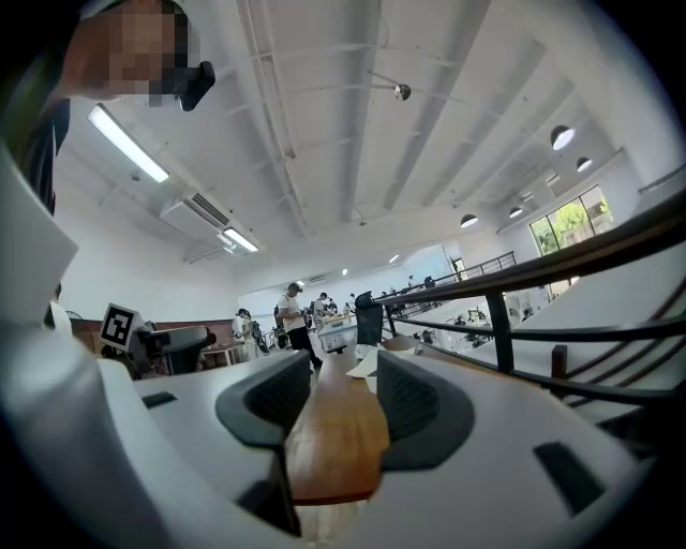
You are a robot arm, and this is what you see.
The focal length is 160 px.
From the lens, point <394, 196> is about 167.0 inches away.
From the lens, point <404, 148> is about 109.9 inches away.
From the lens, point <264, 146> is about 75.0 inches away.
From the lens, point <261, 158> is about 81.3 inches away.
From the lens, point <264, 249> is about 180.1 inches away.
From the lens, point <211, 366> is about 96.4 inches away.
